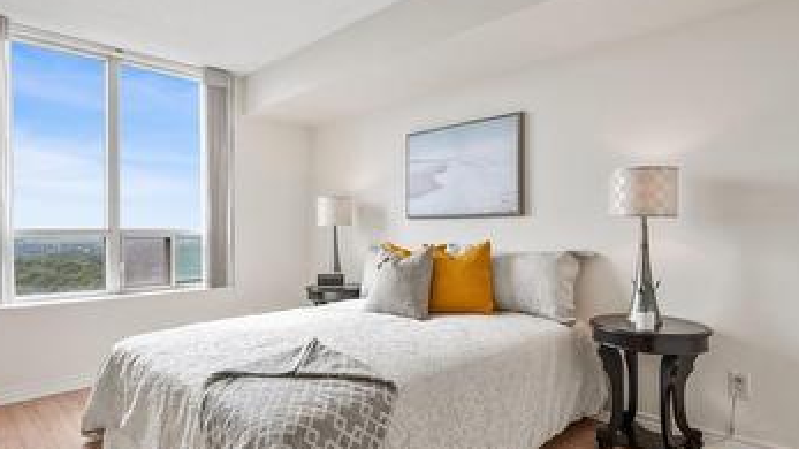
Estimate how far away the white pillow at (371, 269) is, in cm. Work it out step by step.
Opposite edges: (376, 245), (360, 298)
True span ≈ 39.1 cm
Span in pixels = √((376 - 360)² + (298 - 245)²) = 55 px
Focal length ≈ 470 px
Depth = focal length · true span / span in pixels = 470 · 39.1 / 55 = 334.1 cm
